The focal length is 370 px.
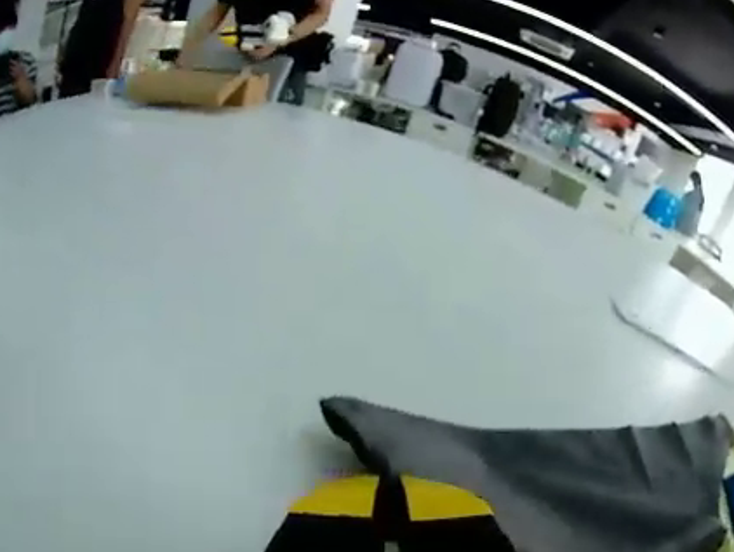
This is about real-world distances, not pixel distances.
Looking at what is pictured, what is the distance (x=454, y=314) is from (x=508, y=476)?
0.153 meters

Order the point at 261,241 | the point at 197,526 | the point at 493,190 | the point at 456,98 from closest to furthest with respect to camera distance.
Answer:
1. the point at 197,526
2. the point at 261,241
3. the point at 493,190
4. the point at 456,98

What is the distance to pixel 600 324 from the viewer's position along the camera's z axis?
36.6 cm

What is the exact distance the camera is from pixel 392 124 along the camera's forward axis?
260.5cm

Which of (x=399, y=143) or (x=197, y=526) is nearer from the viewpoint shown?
(x=197, y=526)

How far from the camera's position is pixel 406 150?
2.665 feet

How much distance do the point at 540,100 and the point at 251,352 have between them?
658.8 cm

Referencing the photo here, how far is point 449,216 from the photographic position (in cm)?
50.1

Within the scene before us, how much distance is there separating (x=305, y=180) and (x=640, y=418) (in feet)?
1.542

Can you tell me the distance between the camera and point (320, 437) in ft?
0.566

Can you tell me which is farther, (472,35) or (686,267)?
(472,35)

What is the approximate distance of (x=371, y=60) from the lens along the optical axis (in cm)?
224.7

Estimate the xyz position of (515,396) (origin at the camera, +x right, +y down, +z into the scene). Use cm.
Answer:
(10.4, 8.2, 23.3)

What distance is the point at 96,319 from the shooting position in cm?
19.3

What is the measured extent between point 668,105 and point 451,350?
6.744 meters

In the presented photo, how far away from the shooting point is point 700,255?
6.381 ft

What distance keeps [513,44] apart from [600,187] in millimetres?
4256

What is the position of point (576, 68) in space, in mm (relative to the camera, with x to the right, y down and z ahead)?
(3326, -3559, 4681)

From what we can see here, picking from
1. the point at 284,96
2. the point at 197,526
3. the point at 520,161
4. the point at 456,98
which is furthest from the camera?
the point at 520,161

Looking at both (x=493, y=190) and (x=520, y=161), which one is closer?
(x=493, y=190)

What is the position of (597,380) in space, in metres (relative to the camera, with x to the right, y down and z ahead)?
(0.206, 0.088, 0.275)

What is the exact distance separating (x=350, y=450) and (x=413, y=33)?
669.8cm

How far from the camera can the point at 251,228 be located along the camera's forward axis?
0.333 meters
